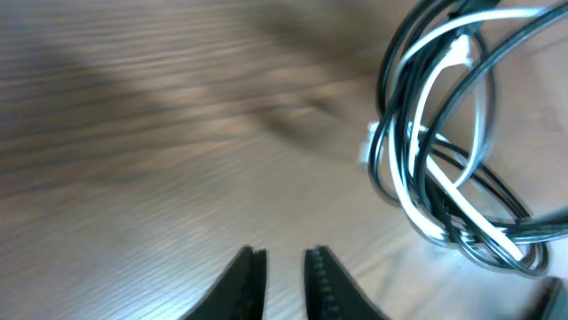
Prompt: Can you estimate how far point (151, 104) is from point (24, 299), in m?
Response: 0.145 m.

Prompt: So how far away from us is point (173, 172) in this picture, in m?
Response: 0.222 m.

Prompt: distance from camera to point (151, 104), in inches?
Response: 8.8 in.

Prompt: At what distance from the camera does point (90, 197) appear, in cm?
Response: 19.2 cm.

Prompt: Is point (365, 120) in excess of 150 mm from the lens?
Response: Yes.

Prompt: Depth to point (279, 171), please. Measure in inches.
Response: 10.5 in.

